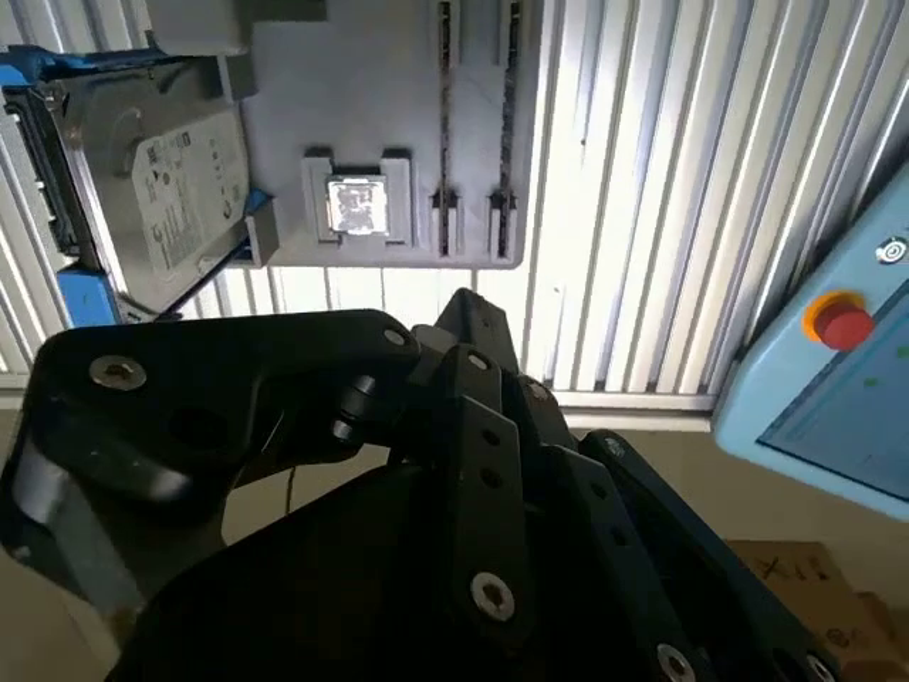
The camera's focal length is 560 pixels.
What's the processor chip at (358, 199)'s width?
1.4 inches

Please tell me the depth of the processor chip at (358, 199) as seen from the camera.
13.3 inches

